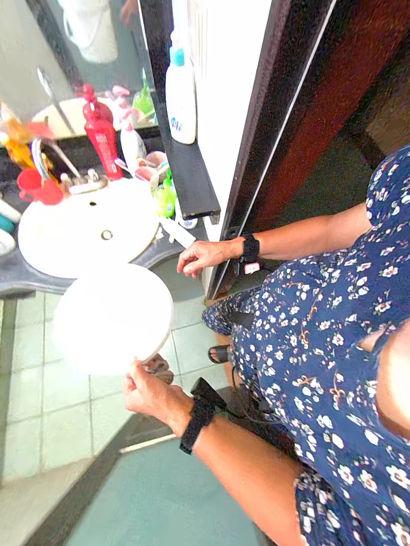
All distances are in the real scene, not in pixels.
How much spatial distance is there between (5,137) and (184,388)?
1.453 meters

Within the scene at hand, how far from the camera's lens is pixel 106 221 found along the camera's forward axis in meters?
0.851

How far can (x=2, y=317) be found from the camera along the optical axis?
125.1 centimetres

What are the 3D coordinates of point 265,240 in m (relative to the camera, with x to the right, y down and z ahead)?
(0.134, -0.072, 0.406)

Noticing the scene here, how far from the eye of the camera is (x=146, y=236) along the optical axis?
961 mm

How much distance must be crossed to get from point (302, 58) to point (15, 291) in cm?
98.4

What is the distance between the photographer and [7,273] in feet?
2.102

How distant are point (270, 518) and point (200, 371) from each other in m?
1.101

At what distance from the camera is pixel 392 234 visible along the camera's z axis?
0.193 metres

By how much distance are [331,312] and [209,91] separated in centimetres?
50.4

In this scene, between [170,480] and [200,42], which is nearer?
[200,42]

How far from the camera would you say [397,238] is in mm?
184

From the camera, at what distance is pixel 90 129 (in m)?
0.624

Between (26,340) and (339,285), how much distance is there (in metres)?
1.948

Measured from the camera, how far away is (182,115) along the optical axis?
0.475 m

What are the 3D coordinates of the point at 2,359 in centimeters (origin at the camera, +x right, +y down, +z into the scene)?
(-139.2, 59.5, 125.4)

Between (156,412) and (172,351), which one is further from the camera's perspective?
(172,351)

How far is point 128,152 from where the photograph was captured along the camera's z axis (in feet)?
2.283

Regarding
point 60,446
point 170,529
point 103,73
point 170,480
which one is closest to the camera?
point 170,529

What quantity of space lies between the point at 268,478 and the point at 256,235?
1.303ft

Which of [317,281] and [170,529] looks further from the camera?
[170,529]

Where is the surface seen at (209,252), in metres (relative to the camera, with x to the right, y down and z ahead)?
(0.011, -0.047, 0.410)

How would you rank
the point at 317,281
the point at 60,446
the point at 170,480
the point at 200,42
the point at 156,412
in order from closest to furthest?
the point at 317,281 → the point at 156,412 → the point at 200,42 → the point at 170,480 → the point at 60,446
